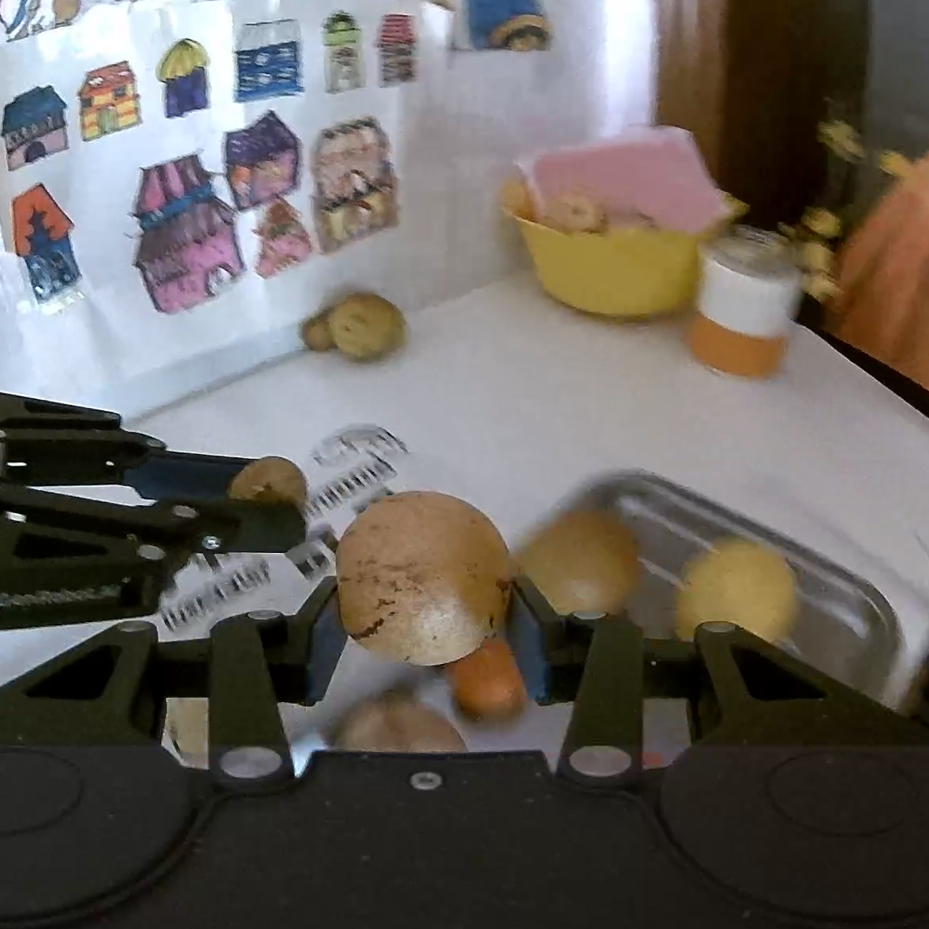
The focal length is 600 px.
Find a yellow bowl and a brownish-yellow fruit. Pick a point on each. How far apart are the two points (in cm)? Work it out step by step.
Yellow bowl: pixel (629, 273), depth ≈ 45.0 cm
Brownish-yellow fruit: pixel (421, 565), depth ≈ 12.3 cm
Difference in the image plane ≈ 23.4 cm
Depth difference = 45.0 − 12.3 = 32.7 cm
Distance = √(difference in the image plane² + depth difference²) = √(23.4² + 32.7²) = 40.2 cm
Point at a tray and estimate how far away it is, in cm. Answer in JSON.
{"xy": [847, 633], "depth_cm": 24.4}
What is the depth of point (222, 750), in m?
0.06
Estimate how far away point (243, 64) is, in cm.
33.3
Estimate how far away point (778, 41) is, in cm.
46.5
